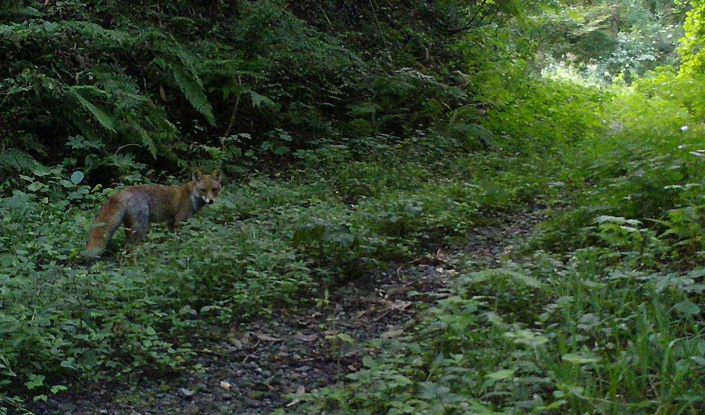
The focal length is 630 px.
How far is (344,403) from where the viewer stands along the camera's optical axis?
3675mm

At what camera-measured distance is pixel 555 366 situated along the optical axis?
3503mm

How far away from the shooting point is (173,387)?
4.22 meters

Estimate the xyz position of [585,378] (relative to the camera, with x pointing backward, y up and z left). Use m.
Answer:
(-3.42, -0.93, -1.26)

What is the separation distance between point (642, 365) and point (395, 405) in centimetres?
136

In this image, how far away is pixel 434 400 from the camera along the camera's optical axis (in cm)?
334

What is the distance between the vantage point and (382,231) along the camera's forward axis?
270 inches

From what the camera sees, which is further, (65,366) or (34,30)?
(34,30)

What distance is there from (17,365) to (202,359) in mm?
1225

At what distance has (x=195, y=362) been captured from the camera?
4575mm

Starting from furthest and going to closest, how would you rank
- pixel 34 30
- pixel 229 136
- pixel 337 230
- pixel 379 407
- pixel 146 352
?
1. pixel 229 136
2. pixel 34 30
3. pixel 337 230
4. pixel 146 352
5. pixel 379 407

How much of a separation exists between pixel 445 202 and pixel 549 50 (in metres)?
20.2

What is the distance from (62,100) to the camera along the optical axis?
25.9 feet

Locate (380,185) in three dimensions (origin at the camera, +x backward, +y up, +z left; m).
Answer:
(-8.80, 0.31, -0.40)

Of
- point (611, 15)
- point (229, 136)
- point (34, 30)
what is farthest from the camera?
point (611, 15)

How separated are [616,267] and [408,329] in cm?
167

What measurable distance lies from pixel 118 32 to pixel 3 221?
3511 millimetres

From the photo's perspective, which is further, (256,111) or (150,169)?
(256,111)

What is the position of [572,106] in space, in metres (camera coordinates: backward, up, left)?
(-14.14, 2.27, -4.94)

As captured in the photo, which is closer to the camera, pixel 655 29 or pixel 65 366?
pixel 65 366

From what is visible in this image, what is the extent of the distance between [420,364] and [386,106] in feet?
28.3

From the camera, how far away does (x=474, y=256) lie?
6.38m

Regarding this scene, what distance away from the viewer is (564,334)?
3.92m
